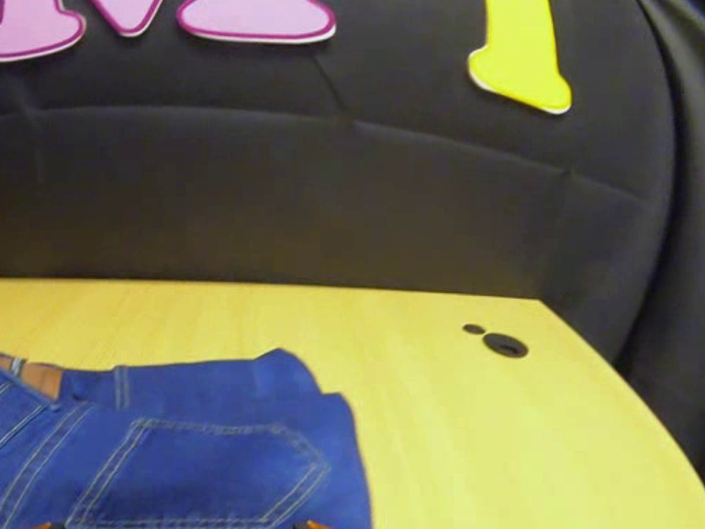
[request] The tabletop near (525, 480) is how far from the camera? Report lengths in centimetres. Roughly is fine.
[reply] 29 centimetres.
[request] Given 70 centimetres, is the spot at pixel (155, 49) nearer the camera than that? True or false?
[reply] True.
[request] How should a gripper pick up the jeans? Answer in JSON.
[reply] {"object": "jeans", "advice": "Pinch a folded edge firmly, lift slowly and support the layers so they don't unfold."}
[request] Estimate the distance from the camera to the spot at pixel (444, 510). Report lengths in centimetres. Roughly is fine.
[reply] 25 centimetres.
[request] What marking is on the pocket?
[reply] The pocket is outlined with light-coloured double stitching.
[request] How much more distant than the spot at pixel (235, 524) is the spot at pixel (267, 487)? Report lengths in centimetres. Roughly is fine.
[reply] 3 centimetres.
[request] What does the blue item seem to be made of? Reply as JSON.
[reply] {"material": "denim"}
